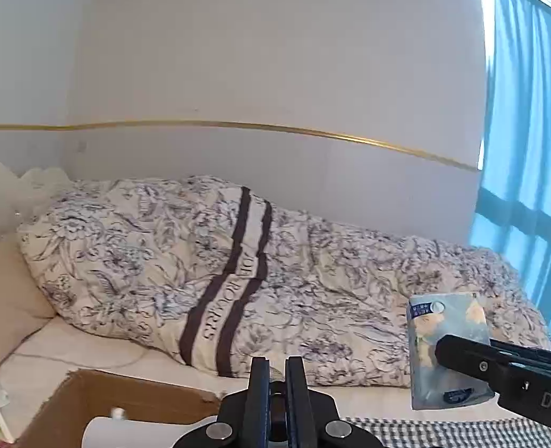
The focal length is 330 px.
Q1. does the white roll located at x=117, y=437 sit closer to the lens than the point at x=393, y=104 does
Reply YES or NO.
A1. YES

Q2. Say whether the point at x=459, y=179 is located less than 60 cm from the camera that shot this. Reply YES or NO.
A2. NO

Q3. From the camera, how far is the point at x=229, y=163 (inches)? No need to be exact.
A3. I'd estimate 55 in.

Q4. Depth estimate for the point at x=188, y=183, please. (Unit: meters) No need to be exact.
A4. Estimated at 1.07 m.

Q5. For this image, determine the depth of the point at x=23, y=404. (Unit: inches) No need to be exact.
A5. That's 16 in.

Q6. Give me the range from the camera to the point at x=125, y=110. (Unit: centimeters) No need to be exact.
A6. Around 141 cm.

